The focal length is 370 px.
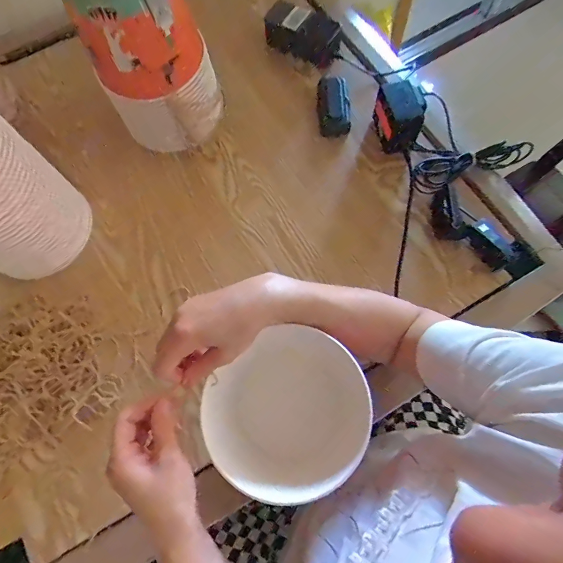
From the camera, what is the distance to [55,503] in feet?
1.517

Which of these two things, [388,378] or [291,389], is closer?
[388,378]

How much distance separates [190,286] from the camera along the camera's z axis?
545 mm

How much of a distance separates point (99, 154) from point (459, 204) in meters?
0.579

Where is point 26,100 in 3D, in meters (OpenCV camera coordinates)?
(-0.458, -0.325, 0.664)

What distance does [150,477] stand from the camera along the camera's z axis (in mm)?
304

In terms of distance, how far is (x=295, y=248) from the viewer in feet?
1.831

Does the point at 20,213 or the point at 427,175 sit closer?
the point at 20,213

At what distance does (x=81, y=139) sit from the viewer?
63.4cm

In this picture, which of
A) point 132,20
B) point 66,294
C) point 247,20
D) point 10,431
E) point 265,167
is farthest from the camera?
point 247,20

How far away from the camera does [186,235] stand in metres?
0.575

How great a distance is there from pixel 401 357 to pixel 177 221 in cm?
38.6

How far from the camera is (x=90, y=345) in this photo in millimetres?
511

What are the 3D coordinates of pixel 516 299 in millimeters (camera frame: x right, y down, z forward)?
(356, 27, 561)

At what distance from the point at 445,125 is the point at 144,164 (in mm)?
490

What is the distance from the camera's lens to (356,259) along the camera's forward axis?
547 millimetres

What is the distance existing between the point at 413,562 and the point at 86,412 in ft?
1.337

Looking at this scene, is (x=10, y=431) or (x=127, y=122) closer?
(x=10, y=431)

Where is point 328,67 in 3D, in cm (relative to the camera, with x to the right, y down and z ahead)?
(8.1, -36.6, 63.3)

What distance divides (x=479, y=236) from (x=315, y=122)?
323 mm

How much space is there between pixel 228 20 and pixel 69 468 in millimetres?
904

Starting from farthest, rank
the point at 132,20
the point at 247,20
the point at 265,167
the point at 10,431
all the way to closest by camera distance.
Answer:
the point at 247,20 > the point at 265,167 > the point at 10,431 > the point at 132,20

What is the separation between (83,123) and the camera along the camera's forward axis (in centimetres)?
65.2
